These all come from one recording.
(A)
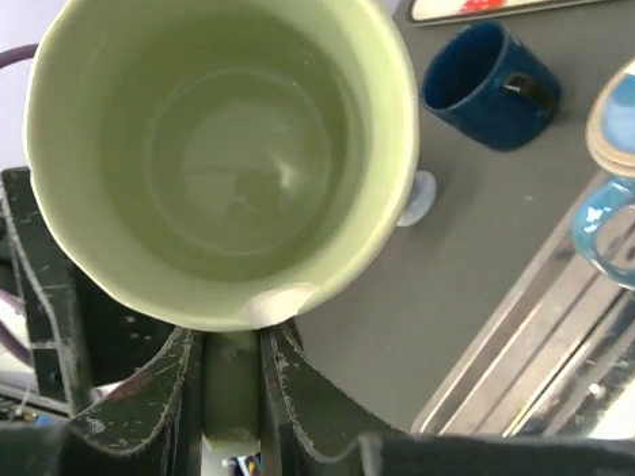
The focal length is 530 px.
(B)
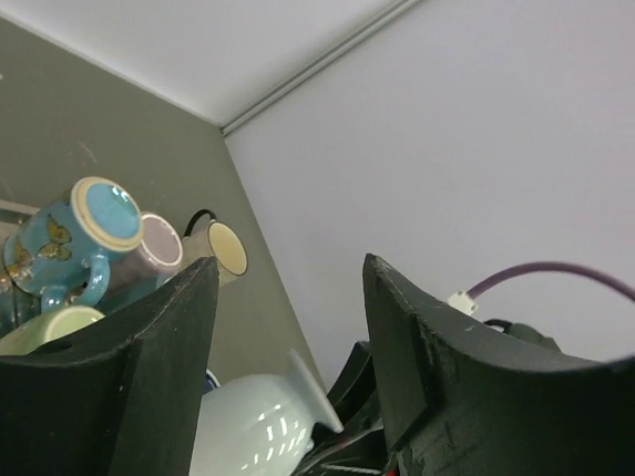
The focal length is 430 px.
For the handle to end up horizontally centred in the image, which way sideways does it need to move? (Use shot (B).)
right
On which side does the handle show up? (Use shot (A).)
right
